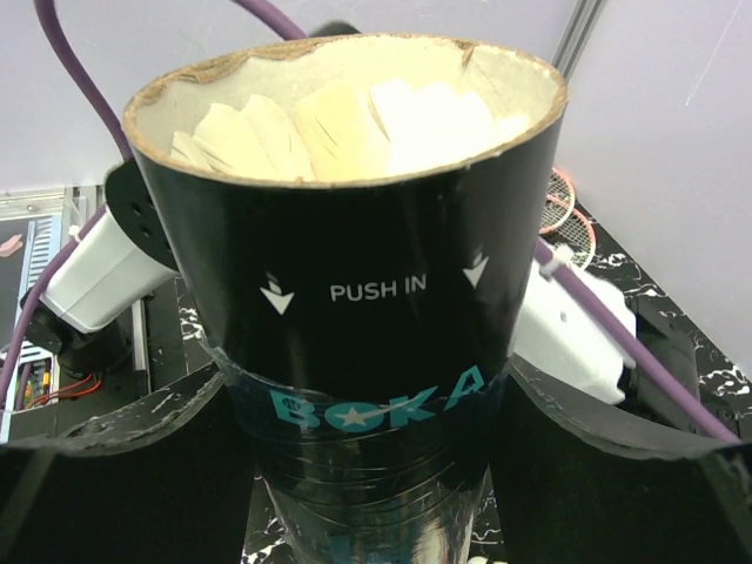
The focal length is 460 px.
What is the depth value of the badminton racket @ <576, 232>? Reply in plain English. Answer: That's 30.8 in.
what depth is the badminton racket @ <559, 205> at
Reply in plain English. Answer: The badminton racket @ <559, 205> sits about 32.2 in away.
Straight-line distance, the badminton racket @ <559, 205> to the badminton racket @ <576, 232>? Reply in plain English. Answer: That's roughly 2.6 in.
